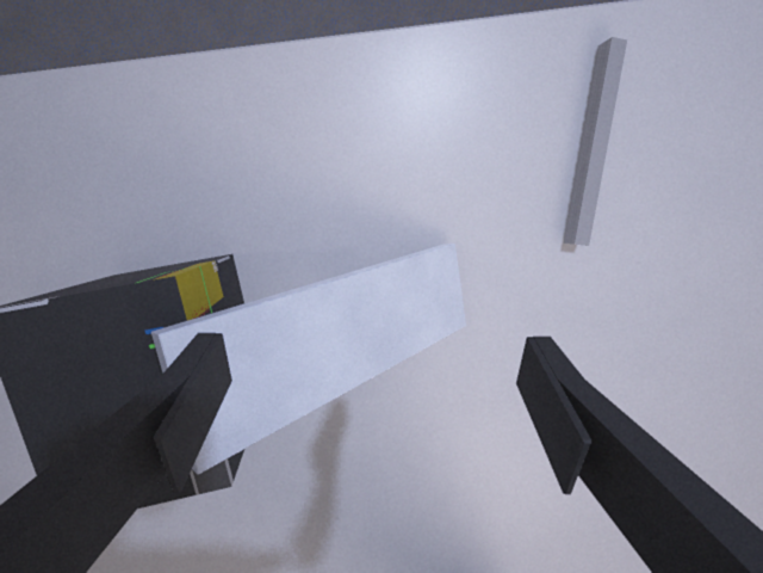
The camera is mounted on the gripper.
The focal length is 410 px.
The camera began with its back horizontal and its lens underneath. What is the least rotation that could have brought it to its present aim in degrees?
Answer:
12 deg.
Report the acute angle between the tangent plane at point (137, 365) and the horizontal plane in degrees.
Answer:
0 deg.
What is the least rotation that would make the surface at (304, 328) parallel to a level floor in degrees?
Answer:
37 deg.
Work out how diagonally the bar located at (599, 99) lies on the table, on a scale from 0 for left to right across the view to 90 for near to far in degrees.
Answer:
84 deg.
